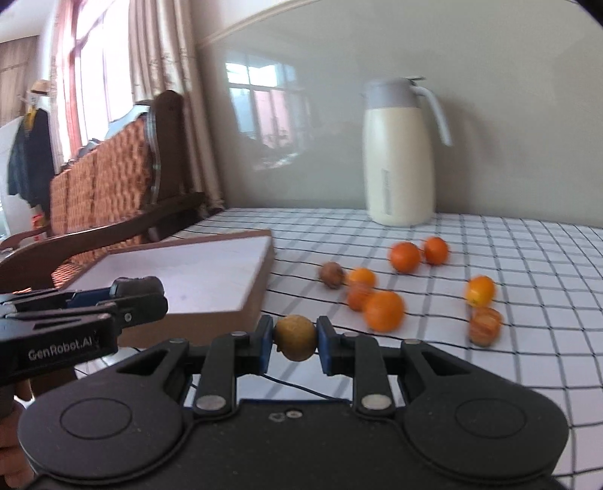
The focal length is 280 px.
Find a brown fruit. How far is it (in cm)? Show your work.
Position in the image: (331, 275)
Endpoints: (322, 265), (342, 285)
Size in the image = sqrt((342 - 322)^2 + (285 - 265)^2) = 28 px
True size ≈ 3.4 cm
Depth = focal length * true size / size in the image = 280 * 3.4 / 28 = 34.0 cm
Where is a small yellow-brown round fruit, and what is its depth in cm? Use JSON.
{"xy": [295, 337], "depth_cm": 11.7}
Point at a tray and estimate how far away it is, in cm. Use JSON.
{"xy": [196, 271], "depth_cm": 41.8}
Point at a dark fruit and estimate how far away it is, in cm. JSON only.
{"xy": [136, 283], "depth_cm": 17.3}
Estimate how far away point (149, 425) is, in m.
0.044
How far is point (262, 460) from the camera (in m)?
0.041
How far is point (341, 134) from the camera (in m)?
0.601
